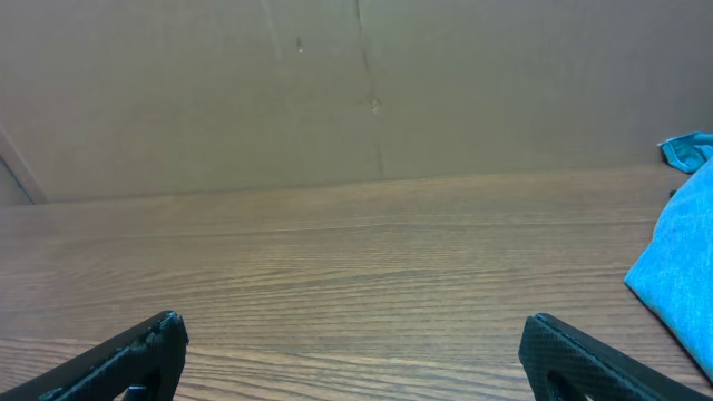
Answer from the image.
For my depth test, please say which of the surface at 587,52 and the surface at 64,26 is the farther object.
The surface at 64,26

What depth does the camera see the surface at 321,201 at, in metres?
Approximately 0.607 m

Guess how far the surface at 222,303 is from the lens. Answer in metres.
Approximately 0.405 m

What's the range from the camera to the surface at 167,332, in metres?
Approximately 0.086 m

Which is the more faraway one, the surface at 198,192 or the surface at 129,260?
The surface at 198,192

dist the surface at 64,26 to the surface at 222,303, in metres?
Approximately 0.589 m

